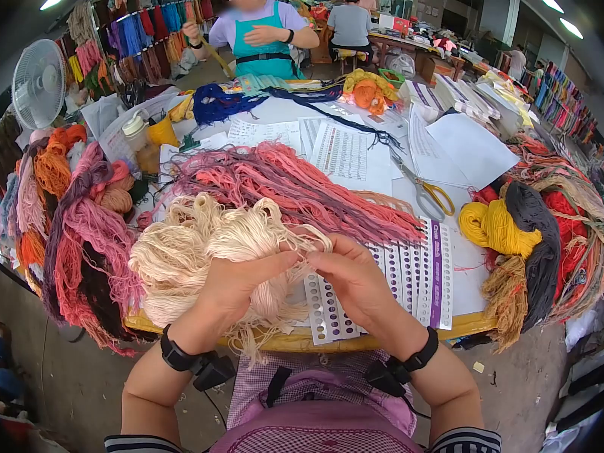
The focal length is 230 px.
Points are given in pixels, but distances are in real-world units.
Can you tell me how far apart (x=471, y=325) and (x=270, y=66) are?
1249mm

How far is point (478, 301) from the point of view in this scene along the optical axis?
1.179 feet

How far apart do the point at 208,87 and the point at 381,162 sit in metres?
0.692

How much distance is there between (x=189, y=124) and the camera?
0.705 m

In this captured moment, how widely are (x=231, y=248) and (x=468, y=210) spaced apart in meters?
0.495

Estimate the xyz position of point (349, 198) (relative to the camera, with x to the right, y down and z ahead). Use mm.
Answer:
(97, -57, 472)

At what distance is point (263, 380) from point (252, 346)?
0.174m

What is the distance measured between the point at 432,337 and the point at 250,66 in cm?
124.3

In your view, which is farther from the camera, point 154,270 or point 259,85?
point 259,85

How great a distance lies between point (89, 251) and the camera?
1.138ft

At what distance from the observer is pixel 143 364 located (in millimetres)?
214

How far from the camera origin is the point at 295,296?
0.388 metres

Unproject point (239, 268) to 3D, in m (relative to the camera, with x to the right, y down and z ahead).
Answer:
(-0.063, 0.043, 0.229)

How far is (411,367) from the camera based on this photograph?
234 millimetres

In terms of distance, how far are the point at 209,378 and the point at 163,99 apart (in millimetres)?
697

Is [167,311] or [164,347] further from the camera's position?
[167,311]

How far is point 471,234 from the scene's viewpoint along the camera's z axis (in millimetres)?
430

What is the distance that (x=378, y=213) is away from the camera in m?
0.451

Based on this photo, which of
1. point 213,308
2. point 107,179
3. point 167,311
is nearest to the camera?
point 213,308

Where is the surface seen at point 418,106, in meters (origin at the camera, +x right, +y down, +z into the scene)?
(0.407, -0.416, 0.657)

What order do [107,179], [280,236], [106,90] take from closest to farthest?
1. [280,236]
2. [107,179]
3. [106,90]

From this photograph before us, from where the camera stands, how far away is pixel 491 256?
16.10 inches
